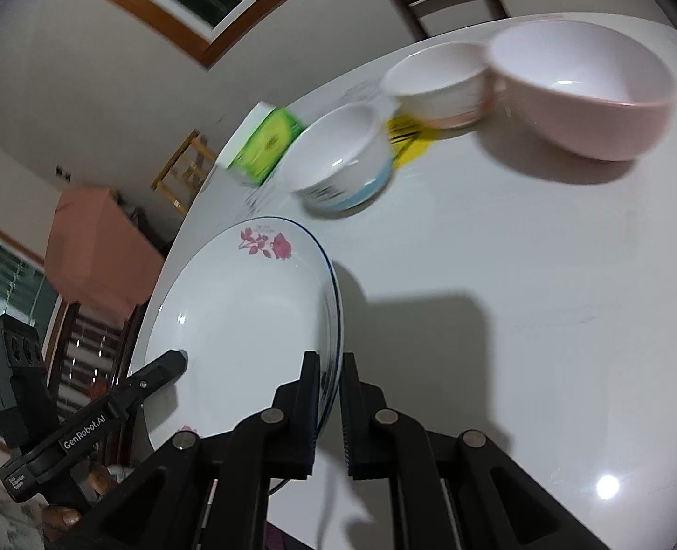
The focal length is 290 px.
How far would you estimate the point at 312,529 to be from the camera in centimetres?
14.0

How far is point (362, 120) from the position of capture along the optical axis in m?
0.243

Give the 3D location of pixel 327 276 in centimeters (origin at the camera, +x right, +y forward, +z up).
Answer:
(-0.5, 13.5, -0.1)

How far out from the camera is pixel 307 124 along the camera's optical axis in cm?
44.3

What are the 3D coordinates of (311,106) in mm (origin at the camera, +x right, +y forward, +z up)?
(-49, 484, 326)

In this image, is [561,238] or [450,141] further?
[450,141]

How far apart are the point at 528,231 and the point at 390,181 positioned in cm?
13.5

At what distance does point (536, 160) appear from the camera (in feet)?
0.553

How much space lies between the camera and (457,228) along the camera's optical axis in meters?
0.189

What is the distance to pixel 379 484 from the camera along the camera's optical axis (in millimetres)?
136

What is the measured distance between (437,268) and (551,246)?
80 millimetres

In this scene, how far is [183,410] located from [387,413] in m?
0.153

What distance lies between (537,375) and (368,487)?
118 millimetres

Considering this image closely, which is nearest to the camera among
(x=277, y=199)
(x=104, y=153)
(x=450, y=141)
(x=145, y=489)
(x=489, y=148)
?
(x=145, y=489)

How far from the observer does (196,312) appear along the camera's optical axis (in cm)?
18.8

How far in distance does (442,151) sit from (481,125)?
0.049m

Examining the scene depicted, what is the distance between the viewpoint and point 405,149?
260mm

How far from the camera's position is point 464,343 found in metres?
0.152

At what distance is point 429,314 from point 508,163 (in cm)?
13.5

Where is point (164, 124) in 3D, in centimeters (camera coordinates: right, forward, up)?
(-96.0, 122.4, 85.3)

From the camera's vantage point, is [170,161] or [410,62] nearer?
[410,62]

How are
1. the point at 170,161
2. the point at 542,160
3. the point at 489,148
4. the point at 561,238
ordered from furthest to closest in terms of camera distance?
the point at 170,161
the point at 489,148
the point at 542,160
the point at 561,238

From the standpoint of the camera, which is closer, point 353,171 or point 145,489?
point 145,489
